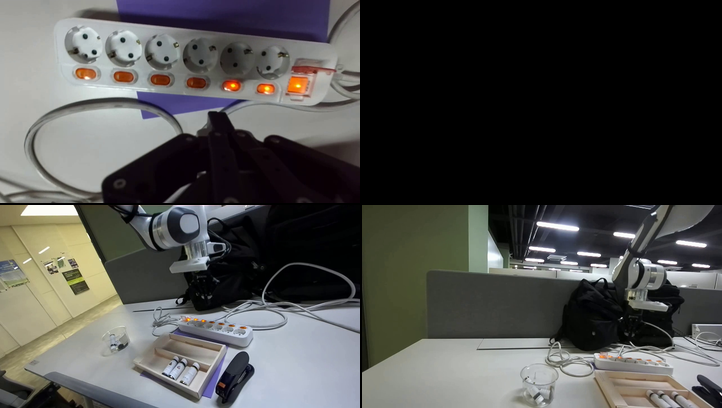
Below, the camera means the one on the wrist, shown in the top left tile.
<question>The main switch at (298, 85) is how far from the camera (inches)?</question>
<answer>about 9.7 in</answer>
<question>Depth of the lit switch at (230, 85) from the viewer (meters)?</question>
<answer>about 0.242 m</answer>
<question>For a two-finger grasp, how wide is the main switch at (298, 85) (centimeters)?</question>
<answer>about 2.4 cm</answer>
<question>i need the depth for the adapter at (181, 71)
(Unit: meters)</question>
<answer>about 0.236 m</answer>
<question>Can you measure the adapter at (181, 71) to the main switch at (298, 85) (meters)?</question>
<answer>about 0.140 m</answer>
